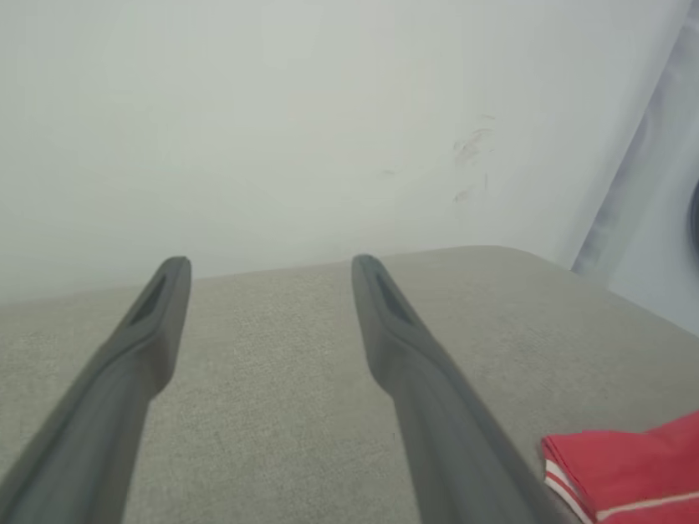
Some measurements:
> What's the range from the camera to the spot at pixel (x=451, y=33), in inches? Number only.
25
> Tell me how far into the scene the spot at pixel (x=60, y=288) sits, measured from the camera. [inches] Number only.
19
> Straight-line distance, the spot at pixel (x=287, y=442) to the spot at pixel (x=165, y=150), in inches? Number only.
15
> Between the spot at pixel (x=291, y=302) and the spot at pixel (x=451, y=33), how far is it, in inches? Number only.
20
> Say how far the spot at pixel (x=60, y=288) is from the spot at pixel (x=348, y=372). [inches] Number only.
16
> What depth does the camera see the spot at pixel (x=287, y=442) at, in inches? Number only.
10
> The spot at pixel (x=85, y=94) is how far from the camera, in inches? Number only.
16
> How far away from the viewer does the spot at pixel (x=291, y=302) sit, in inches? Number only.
16
